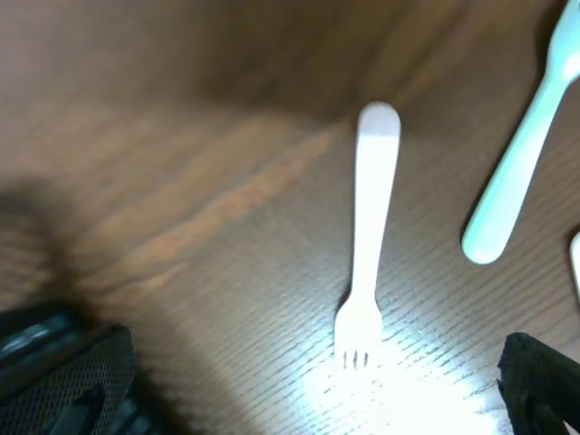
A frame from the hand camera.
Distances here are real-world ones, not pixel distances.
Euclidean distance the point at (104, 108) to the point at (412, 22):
17.9 centimetres.
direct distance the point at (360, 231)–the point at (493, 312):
8.7 centimetres.
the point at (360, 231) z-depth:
21.4 centimetres.
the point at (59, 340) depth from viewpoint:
21.4 centimetres.
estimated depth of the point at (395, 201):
21.3 centimetres.
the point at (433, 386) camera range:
22.1 centimetres.
